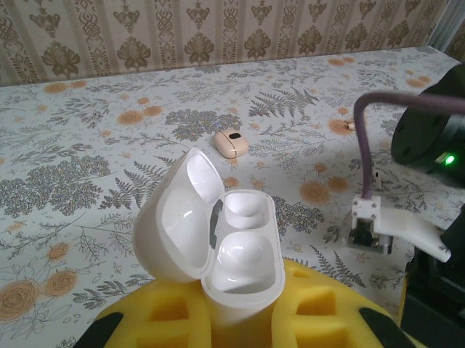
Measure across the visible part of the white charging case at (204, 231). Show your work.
True span ≈ 3.9 cm
Opposite edges: (151, 196), (284, 283)
Span in the image = √((284 - 151)² + (283 - 196)²) = 159 px
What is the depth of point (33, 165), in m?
0.40
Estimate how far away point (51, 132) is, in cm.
44.7
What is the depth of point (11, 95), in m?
0.51
